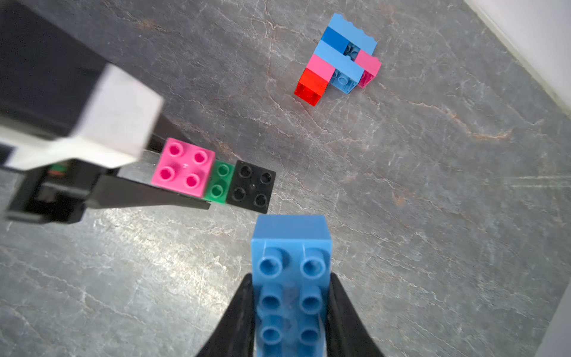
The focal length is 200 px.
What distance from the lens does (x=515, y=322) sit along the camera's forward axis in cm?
29.5

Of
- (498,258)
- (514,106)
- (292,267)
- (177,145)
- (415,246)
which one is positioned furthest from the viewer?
(514,106)

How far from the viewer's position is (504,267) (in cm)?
29.7

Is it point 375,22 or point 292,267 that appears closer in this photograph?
point 292,267

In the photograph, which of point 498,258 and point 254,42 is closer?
point 254,42

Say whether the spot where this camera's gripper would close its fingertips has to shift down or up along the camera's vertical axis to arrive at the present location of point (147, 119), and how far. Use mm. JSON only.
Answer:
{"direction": "up", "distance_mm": 74}

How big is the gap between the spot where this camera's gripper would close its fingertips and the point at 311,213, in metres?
0.16

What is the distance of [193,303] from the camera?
22.8 cm

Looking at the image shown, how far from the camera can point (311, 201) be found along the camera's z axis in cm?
25.7

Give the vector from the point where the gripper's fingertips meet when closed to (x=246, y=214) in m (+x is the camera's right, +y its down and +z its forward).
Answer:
(-0.050, -0.004, 0.148)

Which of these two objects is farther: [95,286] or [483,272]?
[483,272]

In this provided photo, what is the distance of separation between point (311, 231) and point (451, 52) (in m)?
0.38

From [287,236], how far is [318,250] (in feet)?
0.04

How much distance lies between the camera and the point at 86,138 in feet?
0.24

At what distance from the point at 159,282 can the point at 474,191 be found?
43.7 cm

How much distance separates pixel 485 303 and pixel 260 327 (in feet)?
1.27

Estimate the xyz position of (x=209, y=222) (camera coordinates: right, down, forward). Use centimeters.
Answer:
(-9.2, 5.4, 23.5)

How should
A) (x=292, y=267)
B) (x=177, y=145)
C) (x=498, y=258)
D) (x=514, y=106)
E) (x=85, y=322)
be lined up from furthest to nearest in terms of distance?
(x=514, y=106) > (x=498, y=258) > (x=85, y=322) > (x=177, y=145) > (x=292, y=267)

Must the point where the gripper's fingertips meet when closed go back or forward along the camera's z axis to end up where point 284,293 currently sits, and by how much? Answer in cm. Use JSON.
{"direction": "back", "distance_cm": 1.9}

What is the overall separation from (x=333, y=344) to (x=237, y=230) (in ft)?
0.63

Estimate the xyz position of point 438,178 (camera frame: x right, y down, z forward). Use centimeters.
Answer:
(21.8, 0.7, 28.8)

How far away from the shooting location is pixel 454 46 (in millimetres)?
306

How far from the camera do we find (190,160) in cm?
14.1

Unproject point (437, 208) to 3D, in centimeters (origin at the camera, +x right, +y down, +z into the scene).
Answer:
(21.5, 4.7, 28.5)

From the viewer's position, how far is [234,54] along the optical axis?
0.25 m

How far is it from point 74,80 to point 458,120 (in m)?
0.41

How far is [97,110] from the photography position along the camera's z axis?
7.7 cm
